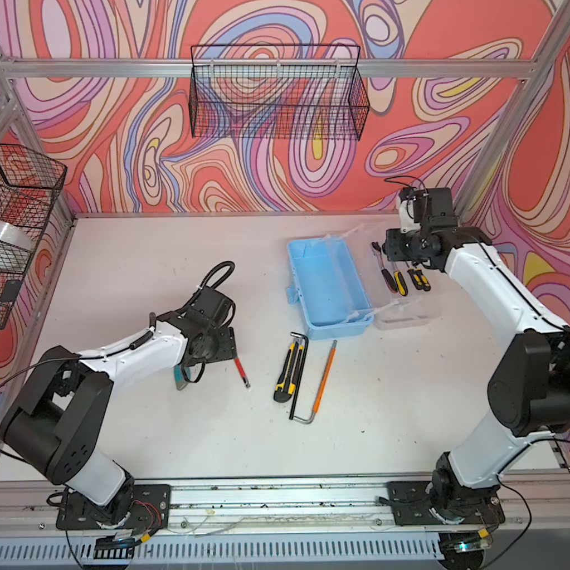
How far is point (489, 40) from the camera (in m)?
0.91
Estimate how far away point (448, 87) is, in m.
0.99
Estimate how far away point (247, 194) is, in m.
1.24
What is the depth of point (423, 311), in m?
1.02
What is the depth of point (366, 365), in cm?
93.3
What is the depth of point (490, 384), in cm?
53.1
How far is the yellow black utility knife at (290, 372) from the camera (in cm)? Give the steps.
Endpoints: (281, 402), (298, 343)
Actual span ≈ 13.9 cm
Span in pixels = √((298 − 281)² + (402 − 343)²) = 61 px
Focal length ≈ 410 px
Depth = focal length × actual span / span in pixels = 410 × 13.9 / 61 = 93.4 cm
